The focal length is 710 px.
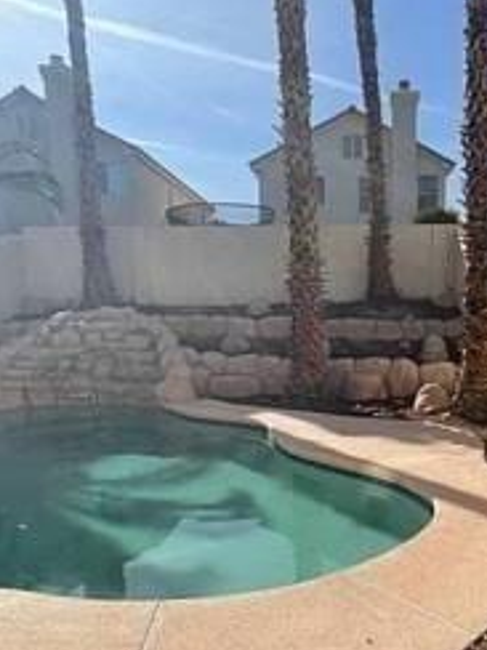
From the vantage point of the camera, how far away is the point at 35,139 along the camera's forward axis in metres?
28.1

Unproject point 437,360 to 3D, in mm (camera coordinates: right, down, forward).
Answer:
(4114, 787, 14539)

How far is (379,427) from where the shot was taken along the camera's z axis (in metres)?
10.3

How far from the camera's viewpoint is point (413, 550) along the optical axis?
17.2 feet

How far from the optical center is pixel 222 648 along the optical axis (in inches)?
150

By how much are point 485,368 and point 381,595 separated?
6916 millimetres

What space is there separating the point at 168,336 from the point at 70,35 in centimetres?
743

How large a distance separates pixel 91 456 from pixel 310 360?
14.3 feet

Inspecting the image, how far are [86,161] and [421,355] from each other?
9176 mm

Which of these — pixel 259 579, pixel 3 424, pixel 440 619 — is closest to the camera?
pixel 440 619

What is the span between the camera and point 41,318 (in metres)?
18.7

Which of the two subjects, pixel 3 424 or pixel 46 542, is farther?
pixel 3 424

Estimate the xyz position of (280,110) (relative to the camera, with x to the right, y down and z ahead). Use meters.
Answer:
(0.75, -3.63, 13.06)

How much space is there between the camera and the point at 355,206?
29.7 meters

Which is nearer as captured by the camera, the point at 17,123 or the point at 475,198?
the point at 475,198

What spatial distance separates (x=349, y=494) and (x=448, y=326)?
8658mm

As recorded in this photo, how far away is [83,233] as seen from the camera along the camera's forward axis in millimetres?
18256

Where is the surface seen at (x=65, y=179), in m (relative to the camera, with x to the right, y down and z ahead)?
(-5.86, -4.71, 26.30)

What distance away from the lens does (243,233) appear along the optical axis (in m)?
19.0

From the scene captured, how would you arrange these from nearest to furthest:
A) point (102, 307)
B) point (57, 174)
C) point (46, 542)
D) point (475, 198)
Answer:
point (46, 542), point (475, 198), point (102, 307), point (57, 174)

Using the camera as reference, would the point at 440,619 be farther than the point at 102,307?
No

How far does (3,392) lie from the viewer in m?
14.8

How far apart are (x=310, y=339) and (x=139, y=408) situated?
361 cm
